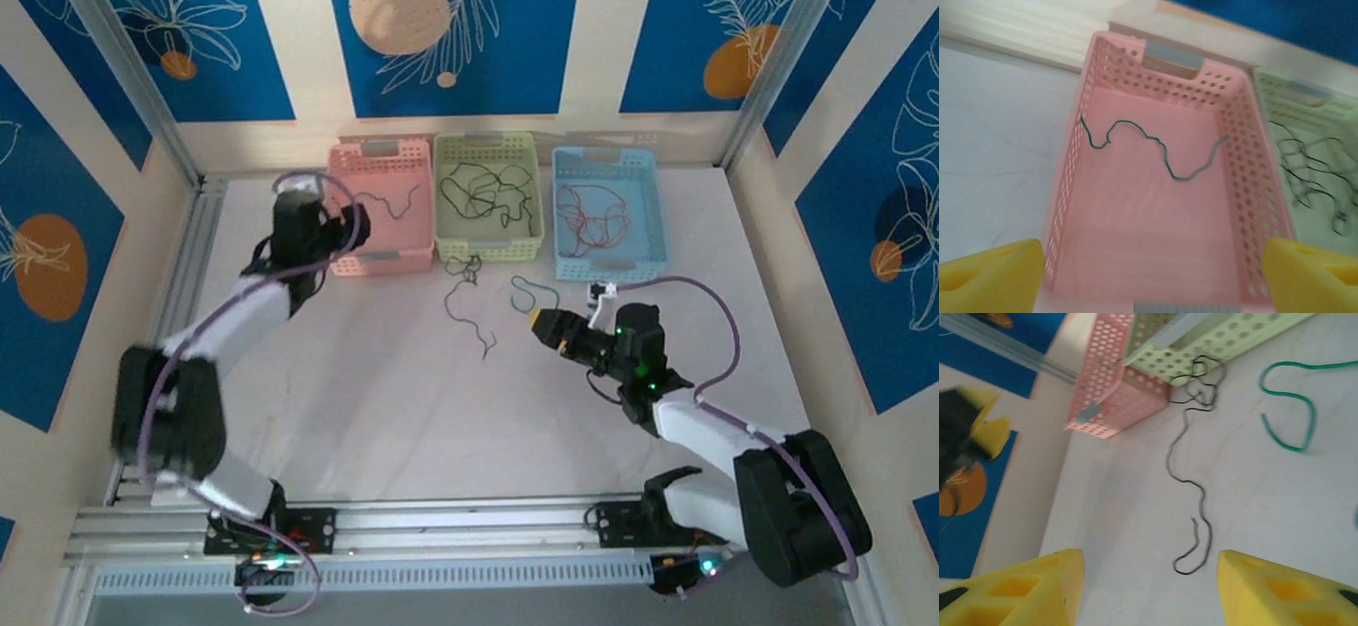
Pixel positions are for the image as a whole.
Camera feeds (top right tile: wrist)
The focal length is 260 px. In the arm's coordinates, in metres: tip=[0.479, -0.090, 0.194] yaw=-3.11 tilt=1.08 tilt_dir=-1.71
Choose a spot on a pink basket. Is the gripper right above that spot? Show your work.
Pink basket: at (1237, 163)
Spot straight below the gripper: (1093, 299)
Offset right in the image ~ 0.157 m
Offset up in the image ~ 0.154 m
Image right, in the arm's axes = (cos(yaw), sin(yaw)) = (cos(-3.11), sin(-3.11)) = (-1.000, -0.032)
Image up, in the arm's axes = (-sin(yaw), cos(yaw)) = (0.032, -1.000)
Move = offset right * image right + offset up * image up = 0.157 * (-1.000, -0.032) + 0.154 * (0.032, -1.000) = (-0.152, -0.159) m
Goal = tip + move = (0.479, -0.090) + (-0.152, -0.159) = (0.327, -0.249) m
Distance to move = sqrt((-0.152)**2 + (-0.159)**2) = 0.220 m
Lined up (within 0.02 m)? 0.220 >= 0.02, so no
